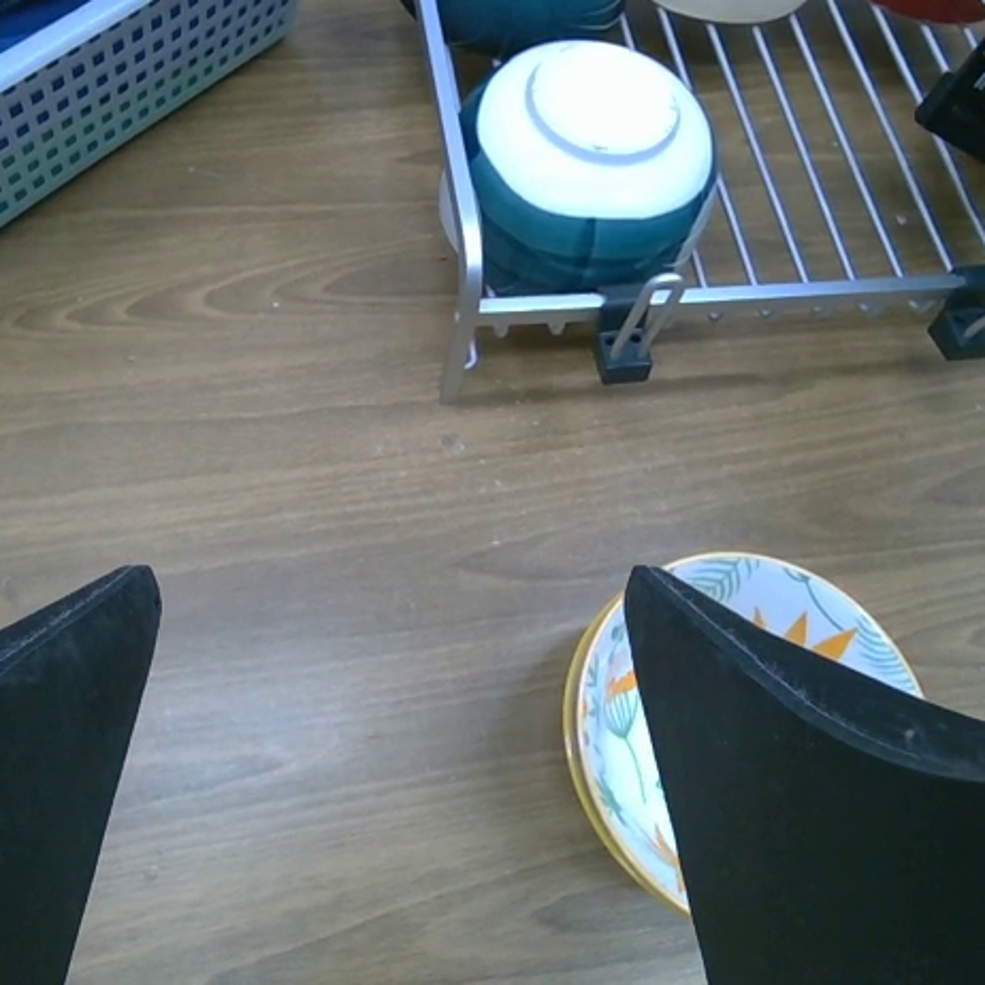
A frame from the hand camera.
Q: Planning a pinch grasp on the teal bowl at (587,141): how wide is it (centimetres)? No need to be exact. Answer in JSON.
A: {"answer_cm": 9}
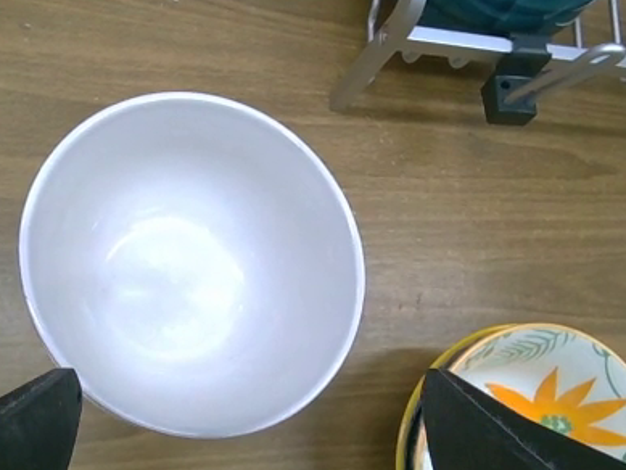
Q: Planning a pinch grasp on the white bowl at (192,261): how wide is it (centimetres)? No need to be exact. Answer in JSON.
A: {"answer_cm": 11}
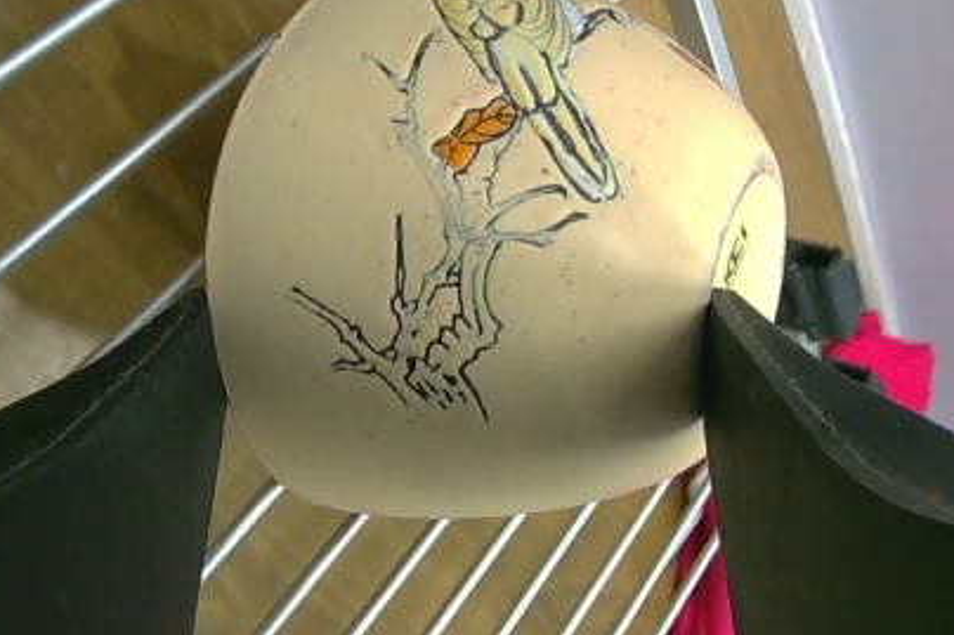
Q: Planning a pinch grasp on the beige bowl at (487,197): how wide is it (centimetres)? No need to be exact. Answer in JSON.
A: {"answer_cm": 7}
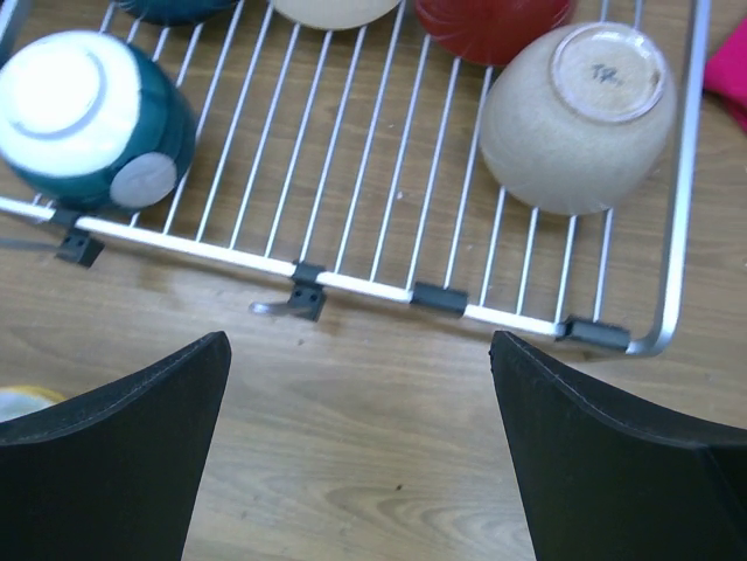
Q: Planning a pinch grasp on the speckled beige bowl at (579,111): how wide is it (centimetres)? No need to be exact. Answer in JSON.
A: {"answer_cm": 10}
